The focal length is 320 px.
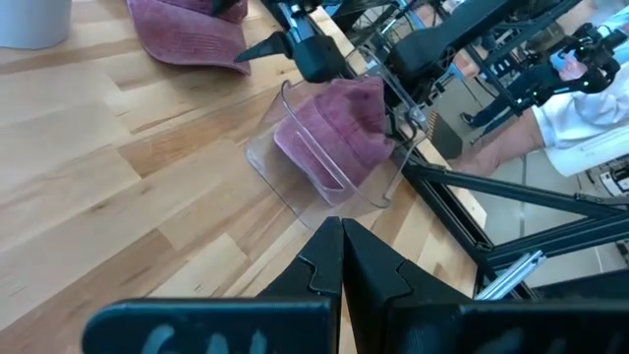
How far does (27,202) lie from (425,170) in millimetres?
531

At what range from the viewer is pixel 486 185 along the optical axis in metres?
0.535

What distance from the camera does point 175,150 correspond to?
0.337m

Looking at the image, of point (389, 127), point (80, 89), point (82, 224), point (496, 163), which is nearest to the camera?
point (82, 224)

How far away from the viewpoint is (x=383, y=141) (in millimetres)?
440

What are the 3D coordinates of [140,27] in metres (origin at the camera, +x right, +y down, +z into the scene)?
(-0.208, -0.180, 0.370)

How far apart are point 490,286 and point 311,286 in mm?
602

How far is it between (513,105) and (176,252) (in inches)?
66.10

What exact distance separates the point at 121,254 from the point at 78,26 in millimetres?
251

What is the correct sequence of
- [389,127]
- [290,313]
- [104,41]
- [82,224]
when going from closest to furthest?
[290,313], [82,224], [104,41], [389,127]

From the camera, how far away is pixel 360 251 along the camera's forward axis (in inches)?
3.16

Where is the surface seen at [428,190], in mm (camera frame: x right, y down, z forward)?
(205, 19, 588)

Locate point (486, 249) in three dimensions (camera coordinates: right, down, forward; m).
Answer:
(0.320, 0.131, 0.599)

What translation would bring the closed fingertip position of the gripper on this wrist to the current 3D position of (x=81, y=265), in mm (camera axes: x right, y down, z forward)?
(-193, 47, 135)

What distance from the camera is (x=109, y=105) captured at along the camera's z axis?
0.315 metres

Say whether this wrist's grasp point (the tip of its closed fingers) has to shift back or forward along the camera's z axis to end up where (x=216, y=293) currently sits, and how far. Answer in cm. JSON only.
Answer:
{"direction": "forward", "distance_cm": 18.7}

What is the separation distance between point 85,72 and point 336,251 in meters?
0.358

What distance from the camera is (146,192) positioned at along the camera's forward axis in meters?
0.300

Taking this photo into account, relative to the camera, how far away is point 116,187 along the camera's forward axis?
0.936 ft

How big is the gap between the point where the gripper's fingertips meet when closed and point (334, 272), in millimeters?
42

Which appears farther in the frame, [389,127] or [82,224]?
[389,127]

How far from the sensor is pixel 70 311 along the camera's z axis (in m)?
0.229

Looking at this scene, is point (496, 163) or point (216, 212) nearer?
point (216, 212)

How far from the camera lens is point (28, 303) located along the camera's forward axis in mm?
218

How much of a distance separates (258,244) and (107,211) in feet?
0.477

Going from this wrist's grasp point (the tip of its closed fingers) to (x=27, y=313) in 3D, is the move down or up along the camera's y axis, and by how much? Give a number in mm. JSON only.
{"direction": "down", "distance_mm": 72}

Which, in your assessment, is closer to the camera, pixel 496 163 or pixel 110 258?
pixel 110 258
